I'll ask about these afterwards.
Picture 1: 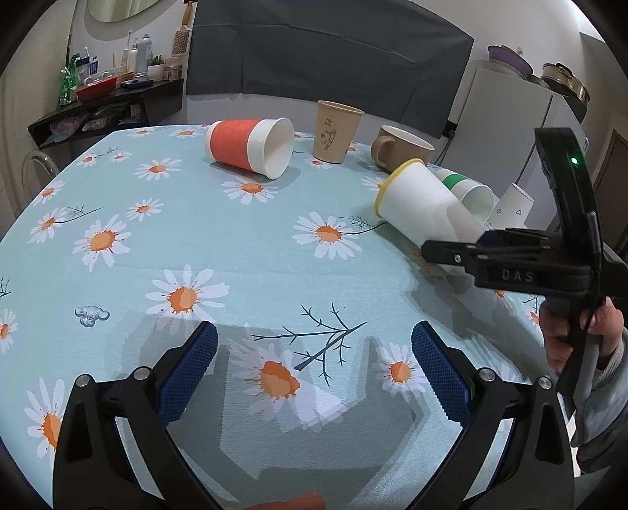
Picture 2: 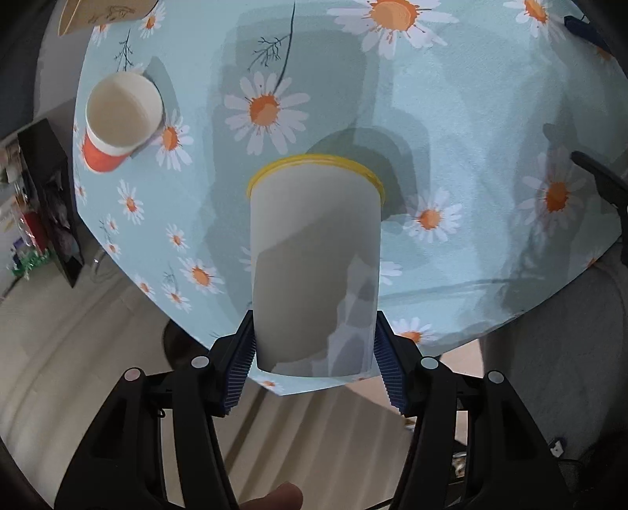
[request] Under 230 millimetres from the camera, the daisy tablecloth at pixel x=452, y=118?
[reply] Yes
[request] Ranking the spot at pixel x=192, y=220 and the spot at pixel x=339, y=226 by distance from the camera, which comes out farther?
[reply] The spot at pixel x=192, y=220
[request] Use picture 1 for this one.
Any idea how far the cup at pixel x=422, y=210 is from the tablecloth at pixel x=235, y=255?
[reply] 150 millimetres
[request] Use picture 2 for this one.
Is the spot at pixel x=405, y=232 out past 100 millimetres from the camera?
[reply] Yes
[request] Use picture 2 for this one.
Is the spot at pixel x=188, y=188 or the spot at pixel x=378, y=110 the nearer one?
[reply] The spot at pixel x=378, y=110
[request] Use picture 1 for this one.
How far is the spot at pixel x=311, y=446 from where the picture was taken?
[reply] 90 millimetres
